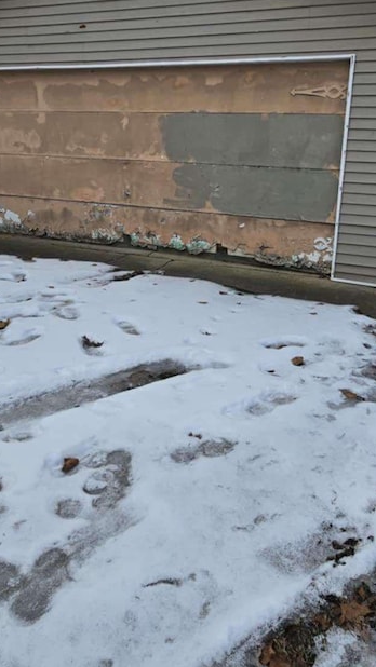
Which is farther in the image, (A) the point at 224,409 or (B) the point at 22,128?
(B) the point at 22,128

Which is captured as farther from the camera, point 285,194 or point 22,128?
point 22,128

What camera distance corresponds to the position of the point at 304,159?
5165mm

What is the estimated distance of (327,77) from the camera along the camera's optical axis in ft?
15.8

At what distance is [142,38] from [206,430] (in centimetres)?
448

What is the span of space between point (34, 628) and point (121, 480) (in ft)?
2.31

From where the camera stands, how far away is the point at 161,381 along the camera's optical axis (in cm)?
319

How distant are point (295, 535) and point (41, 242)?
5334mm

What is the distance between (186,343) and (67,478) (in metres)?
1.50

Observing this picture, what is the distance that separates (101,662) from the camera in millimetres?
1681

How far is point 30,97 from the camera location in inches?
245

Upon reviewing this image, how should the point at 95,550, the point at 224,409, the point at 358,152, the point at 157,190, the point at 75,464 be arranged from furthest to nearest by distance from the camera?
the point at 157,190 > the point at 358,152 > the point at 224,409 > the point at 75,464 > the point at 95,550

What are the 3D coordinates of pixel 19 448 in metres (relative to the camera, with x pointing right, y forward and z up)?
(-0.76, 2.57, -0.50)

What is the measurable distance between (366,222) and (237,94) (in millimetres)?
1844

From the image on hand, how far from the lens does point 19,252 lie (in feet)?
20.2

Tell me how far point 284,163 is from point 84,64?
2.57m

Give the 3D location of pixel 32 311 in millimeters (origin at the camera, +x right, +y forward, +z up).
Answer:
(-1201, 4204, 190)

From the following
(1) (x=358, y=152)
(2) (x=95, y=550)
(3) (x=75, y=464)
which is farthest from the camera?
(1) (x=358, y=152)

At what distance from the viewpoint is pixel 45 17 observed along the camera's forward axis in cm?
569

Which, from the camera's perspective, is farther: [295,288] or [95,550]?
[295,288]

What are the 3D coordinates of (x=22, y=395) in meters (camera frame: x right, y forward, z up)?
(-0.90, 3.03, -0.32)

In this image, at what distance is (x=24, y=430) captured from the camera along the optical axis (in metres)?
2.73

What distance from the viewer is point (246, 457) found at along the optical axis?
256cm
